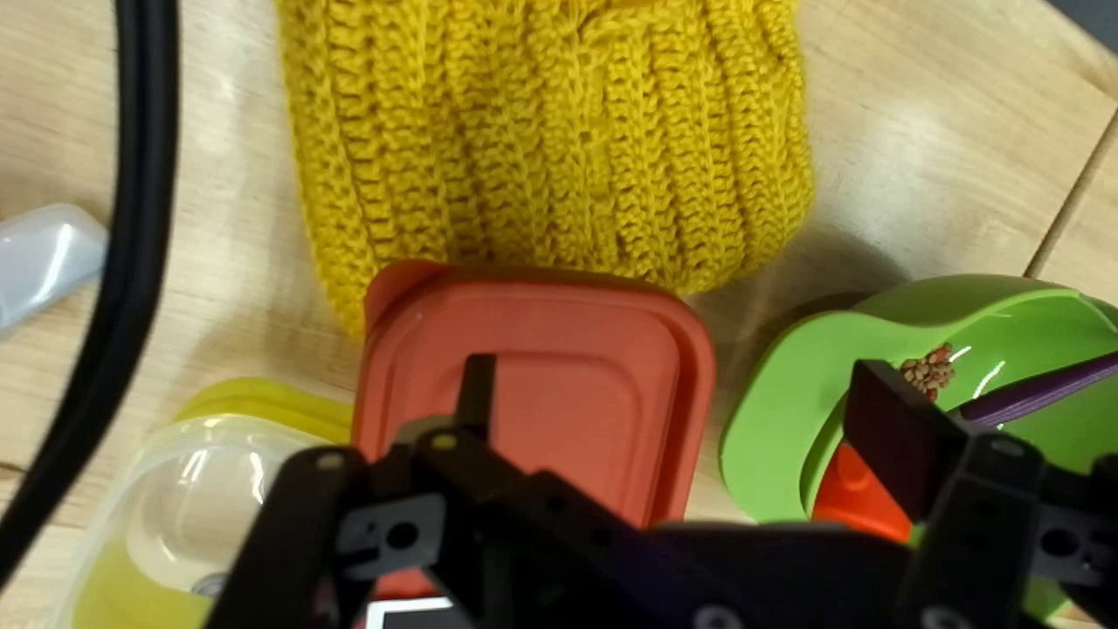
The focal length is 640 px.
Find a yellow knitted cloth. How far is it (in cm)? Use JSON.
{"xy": [550, 139], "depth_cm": 22.6}
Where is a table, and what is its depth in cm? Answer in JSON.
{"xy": [917, 158], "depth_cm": 31.1}
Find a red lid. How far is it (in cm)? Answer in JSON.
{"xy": [577, 401], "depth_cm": 21.4}
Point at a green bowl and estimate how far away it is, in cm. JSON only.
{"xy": [772, 437], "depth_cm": 25.7}
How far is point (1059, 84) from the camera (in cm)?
32.1
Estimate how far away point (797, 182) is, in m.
0.273
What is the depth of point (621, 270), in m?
0.263
